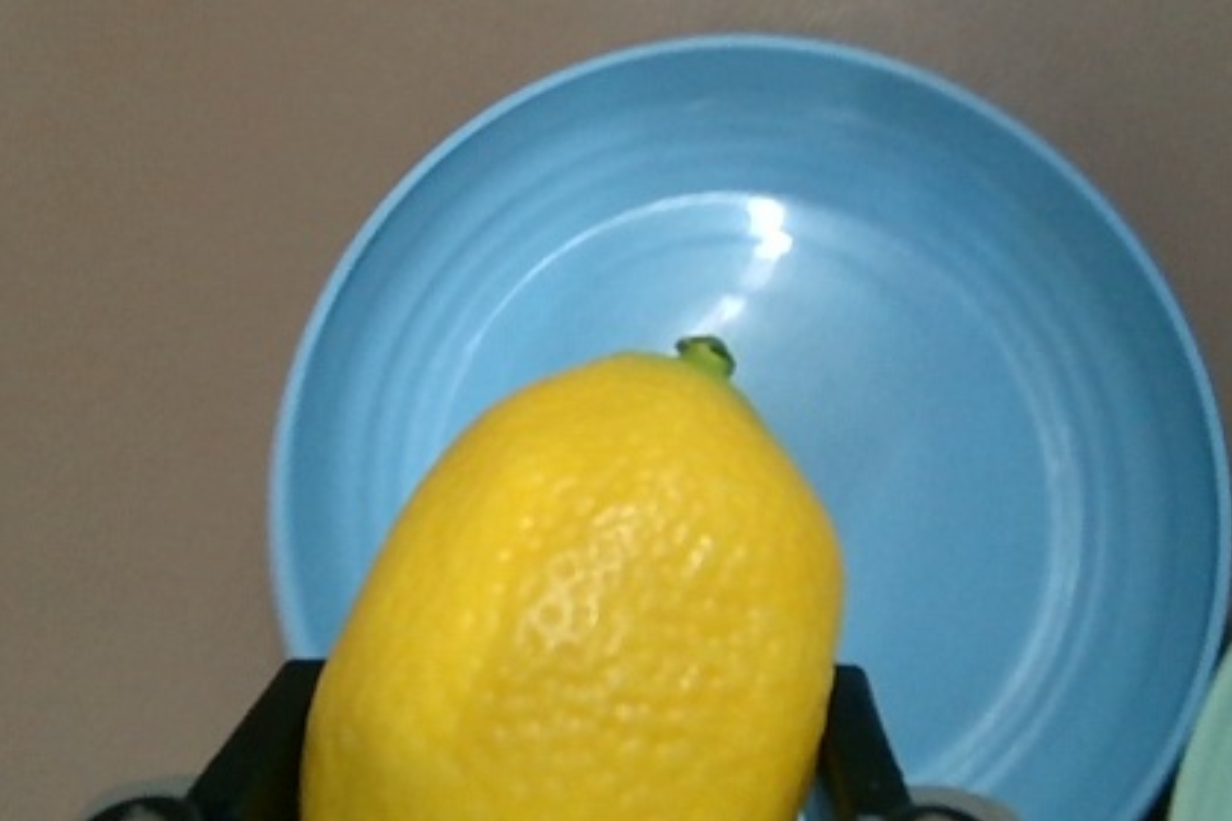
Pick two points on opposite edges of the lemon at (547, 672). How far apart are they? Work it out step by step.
Real size ≈ 5.8 cm
Endpoints: (321, 672), (831, 672)
Apparent size = 831 - 321 = 510 px
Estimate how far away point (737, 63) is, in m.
0.260
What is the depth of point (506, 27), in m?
0.287
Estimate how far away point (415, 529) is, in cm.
13.1
